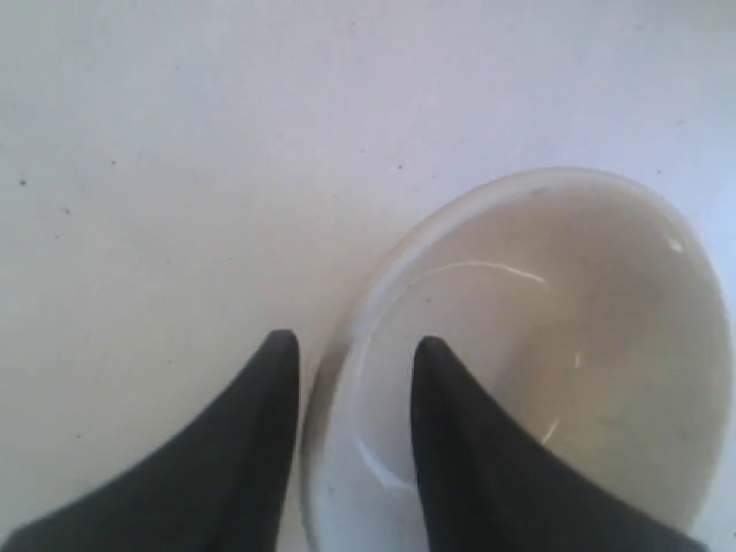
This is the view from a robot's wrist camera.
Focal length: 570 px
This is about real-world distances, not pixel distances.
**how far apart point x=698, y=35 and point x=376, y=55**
Estimated: 12.6 cm.

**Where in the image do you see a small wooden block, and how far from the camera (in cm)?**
I can't find the small wooden block in this picture.

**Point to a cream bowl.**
x=539, y=345

